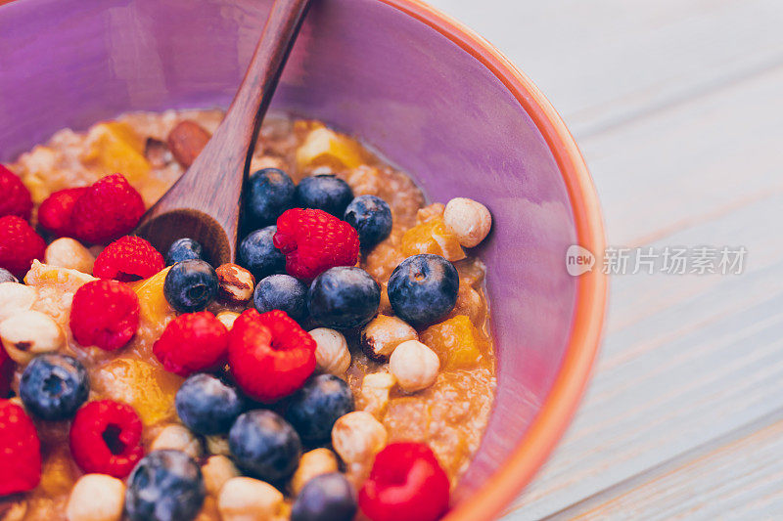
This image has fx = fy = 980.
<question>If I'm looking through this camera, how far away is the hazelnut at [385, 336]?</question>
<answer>22.3 centimetres</answer>
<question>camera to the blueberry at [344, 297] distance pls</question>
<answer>21.6 centimetres</answer>
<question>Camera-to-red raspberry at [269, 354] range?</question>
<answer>20.3 centimetres</answer>
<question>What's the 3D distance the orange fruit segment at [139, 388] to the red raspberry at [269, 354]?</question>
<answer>3.1 centimetres</answer>
